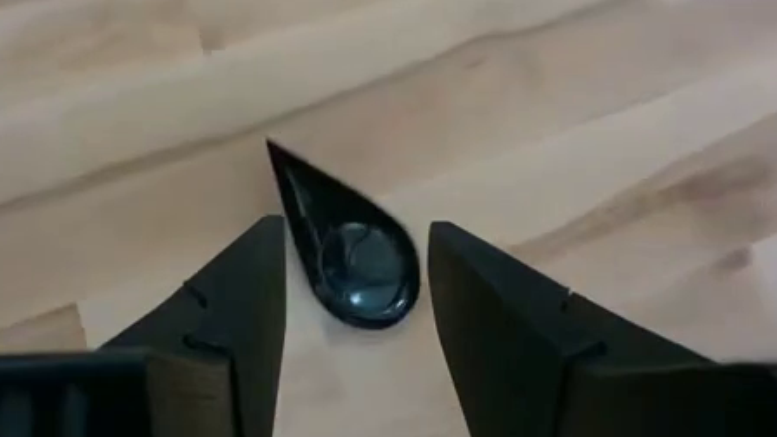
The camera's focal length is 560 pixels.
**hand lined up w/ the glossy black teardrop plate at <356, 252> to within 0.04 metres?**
no

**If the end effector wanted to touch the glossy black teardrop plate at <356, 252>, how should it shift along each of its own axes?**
right: 0.008 metres / down: 0.071 metres / forward: 0.117 metres

